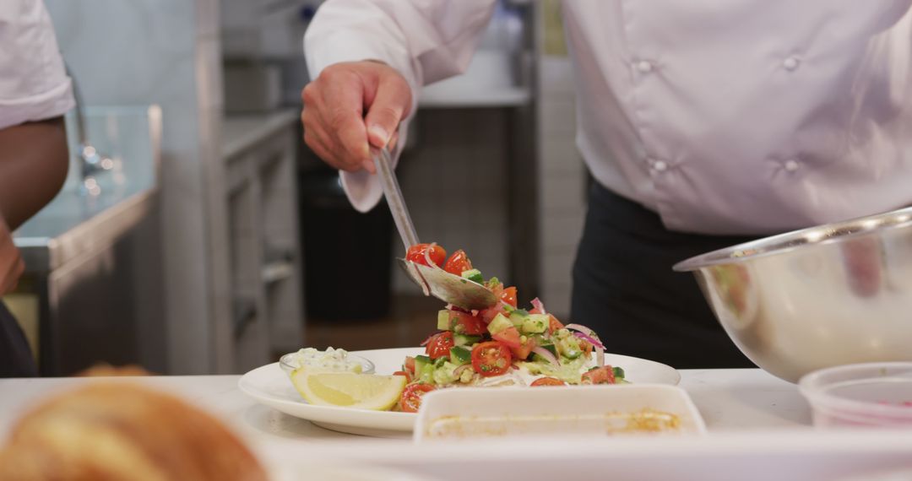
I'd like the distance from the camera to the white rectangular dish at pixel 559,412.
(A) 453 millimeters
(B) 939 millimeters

(B)

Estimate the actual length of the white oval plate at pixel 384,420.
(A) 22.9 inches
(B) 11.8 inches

(B)

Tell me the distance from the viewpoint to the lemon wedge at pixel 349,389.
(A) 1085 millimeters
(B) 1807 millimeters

(A)

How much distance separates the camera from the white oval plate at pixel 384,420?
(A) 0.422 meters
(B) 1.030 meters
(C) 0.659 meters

(B)

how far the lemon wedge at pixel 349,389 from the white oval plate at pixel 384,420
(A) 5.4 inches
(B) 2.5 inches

(B)

